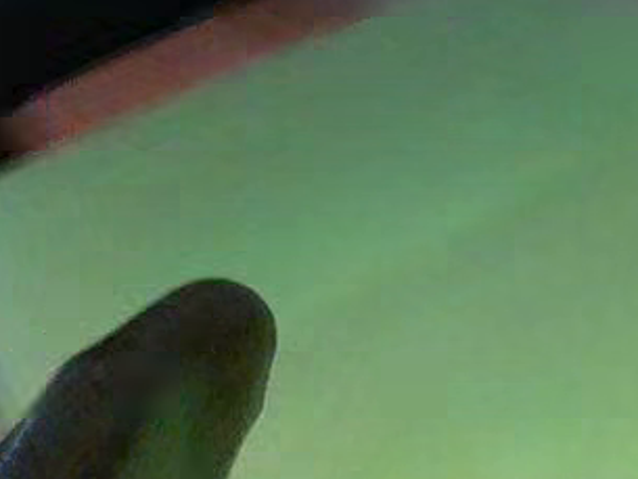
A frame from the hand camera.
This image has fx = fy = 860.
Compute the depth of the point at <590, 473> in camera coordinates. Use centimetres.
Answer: I'd estimate 31.4 cm.
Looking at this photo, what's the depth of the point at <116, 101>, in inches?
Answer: Approximately 36.4 in.
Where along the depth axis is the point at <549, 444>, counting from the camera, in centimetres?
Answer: Maybe 33.0 cm.
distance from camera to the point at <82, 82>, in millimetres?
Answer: I'd estimate 965 mm.
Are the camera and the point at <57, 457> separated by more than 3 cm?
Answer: yes
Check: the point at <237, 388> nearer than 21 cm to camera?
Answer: yes
